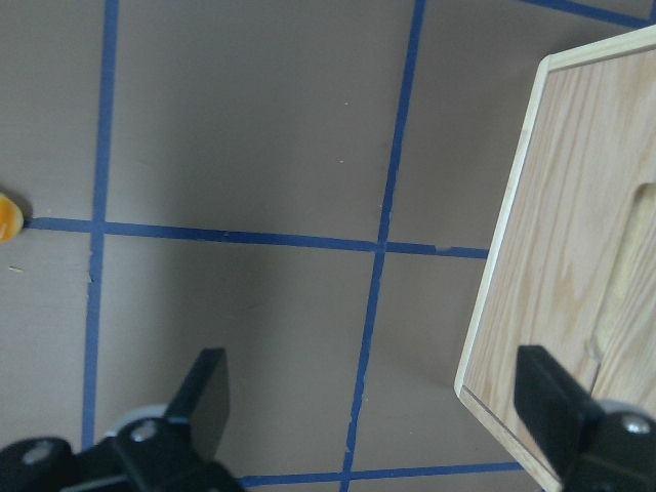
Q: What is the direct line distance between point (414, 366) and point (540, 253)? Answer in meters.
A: 0.166
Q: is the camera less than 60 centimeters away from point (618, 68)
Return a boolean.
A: true
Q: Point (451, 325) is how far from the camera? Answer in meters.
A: 0.475
